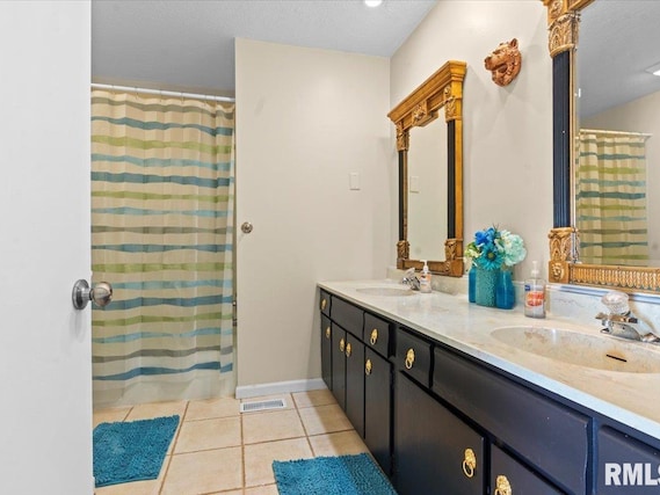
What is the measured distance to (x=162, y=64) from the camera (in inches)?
108

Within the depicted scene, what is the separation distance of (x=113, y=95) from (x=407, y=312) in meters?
2.35

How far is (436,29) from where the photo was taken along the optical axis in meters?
2.10

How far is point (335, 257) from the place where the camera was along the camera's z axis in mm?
2649

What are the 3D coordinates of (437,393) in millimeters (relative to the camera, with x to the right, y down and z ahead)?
(323, 437, 1081)

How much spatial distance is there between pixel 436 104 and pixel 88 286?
6.31 feet

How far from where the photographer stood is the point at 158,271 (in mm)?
2447

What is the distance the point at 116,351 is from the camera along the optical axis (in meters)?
2.39

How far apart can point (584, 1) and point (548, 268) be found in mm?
906

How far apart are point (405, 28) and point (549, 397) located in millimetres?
2363

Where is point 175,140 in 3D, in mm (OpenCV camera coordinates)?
(-1059, -732, 2472)

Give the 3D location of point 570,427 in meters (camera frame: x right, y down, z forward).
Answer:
(0.43, 0.32, 0.65)

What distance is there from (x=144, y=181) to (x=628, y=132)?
2527 millimetres

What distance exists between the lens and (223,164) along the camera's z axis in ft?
8.38

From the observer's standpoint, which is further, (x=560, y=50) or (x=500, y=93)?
(x=500, y=93)

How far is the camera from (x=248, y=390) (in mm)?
2466

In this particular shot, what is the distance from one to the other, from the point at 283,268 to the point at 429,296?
107 centimetres

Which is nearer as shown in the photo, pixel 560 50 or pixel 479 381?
pixel 479 381

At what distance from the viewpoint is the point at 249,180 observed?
2.46 meters

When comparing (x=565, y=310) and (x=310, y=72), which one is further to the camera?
(x=310, y=72)

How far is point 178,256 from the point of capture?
2477mm

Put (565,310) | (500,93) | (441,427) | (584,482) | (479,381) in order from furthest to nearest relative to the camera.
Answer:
(500,93) > (565,310) > (441,427) > (479,381) > (584,482)

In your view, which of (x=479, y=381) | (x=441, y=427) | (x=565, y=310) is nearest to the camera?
(x=479, y=381)
